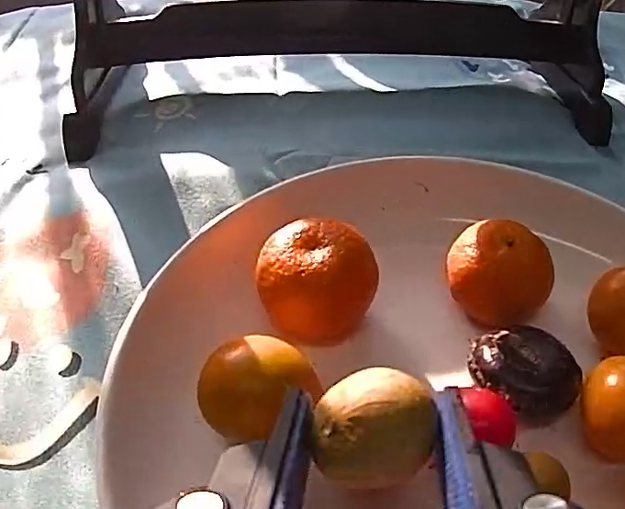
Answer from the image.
In this picture, how far from the camera is pixel (117,435) in cm?
16.4

Depth reading at pixel (493,50) in cm?
37.7

the camera and pixel (16,39) less than 90 centimeters apart? (Y/N)
Y

Depth check: which is nearer the camera, pixel (439,176) or pixel (161,366)?
pixel (161,366)

Check whether the distance from the camera to pixel (507,227) exceeds 13 centimeters. (Y/N)
Y

